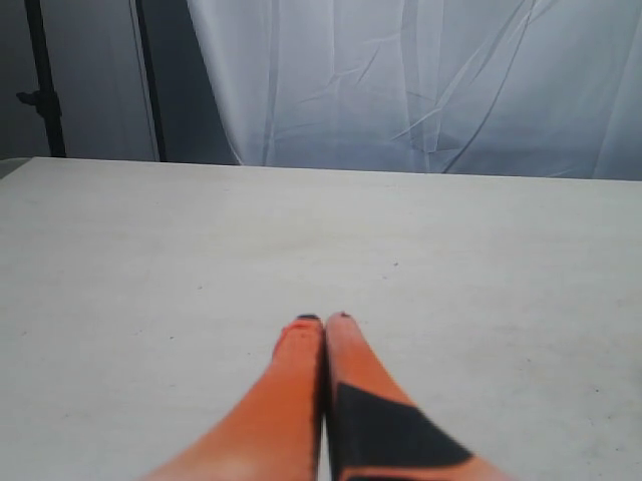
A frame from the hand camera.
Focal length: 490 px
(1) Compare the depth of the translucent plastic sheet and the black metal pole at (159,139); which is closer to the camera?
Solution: That's the translucent plastic sheet.
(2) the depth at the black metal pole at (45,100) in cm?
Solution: Depth: 69.9 cm.
